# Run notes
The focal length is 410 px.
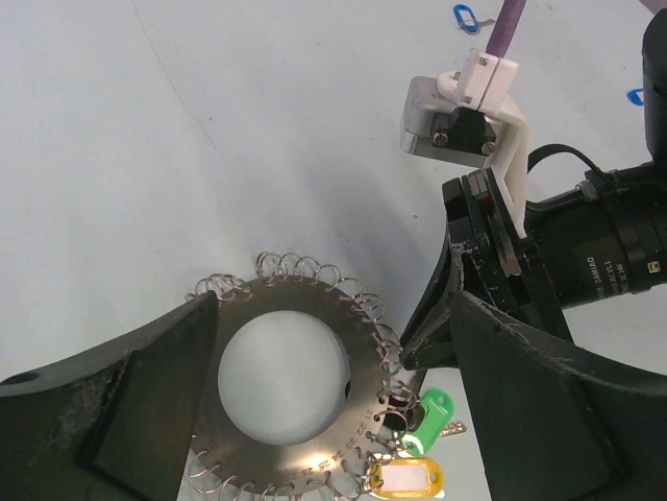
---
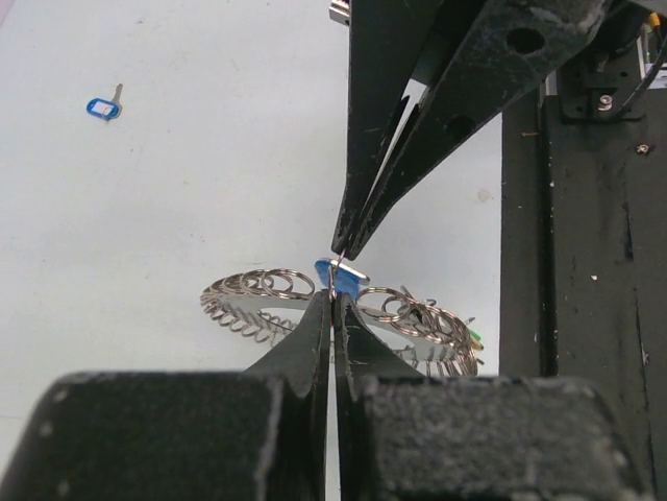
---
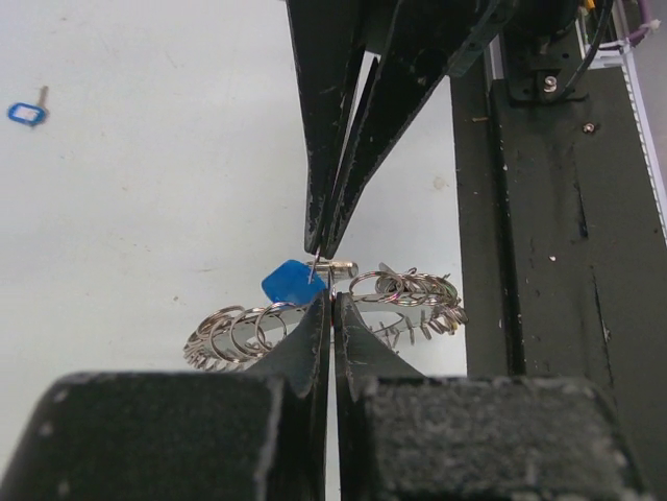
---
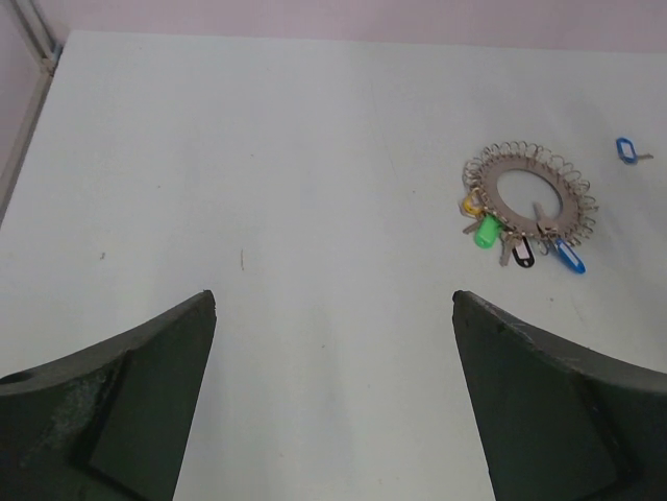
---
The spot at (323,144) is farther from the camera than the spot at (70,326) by 14.8 cm.
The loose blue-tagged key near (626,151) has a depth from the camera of 57.8 cm.
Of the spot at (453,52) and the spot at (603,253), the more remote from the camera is the spot at (453,52).
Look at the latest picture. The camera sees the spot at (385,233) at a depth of 45.9 cm.
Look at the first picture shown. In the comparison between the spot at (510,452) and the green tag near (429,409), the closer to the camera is the spot at (510,452).
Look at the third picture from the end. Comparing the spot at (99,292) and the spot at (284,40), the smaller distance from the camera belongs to the spot at (99,292).
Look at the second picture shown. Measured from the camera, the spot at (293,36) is 48.9 cm away.
